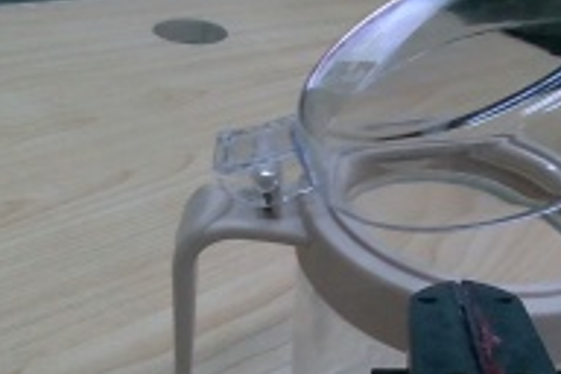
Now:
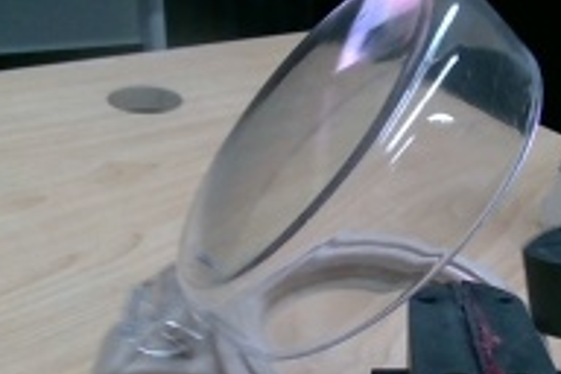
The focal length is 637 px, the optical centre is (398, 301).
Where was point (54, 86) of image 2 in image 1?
[99, 16]
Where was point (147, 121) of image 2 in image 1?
[193, 51]
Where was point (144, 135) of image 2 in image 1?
[191, 64]
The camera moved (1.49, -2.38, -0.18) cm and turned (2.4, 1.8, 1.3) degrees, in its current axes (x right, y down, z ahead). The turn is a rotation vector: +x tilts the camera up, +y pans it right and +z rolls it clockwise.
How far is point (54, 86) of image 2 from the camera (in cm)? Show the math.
In image 1: (99, 16)
Lens distortion: small
Without the rotation = (99, 16) rotated by (-2.4, -1.8, -1.3) degrees = (74, 50)
Parallax in y = 50 − 86 = -36 px
Pixels from centre = 50 − 301 = -251 px
Depth = (focal length × move down − pixels from centre × move ahead) ÷ parallax = (637 × (-2.38) − (-251) × (-0.18)) ÷ (-36) = (-1516.06 − 45.18) ÷ (-36) = -1561.24 ÷ (-36) = 43.4 cm
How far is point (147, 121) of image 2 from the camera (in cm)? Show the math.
In image 1: (193, 51)
Lens distortion: small
Without the rotation = (193, 51) rotated by (-2.4, -1.8, -1.3) degrees = (169, 84)
Parallax in y = 84 − 121 = -37 px
Pixels from centre = 84 − 301 = -217 px
Depth = (focal length × move down − pixels from centre × move ahead) ÷ parallax = (637 × (-2.38) − (-217) × (-0.18)) ÷ (-37) = (-1516.06 − 39.06) ÷ (-37) = -1555.12 ÷ (-37) = 42.0 cm
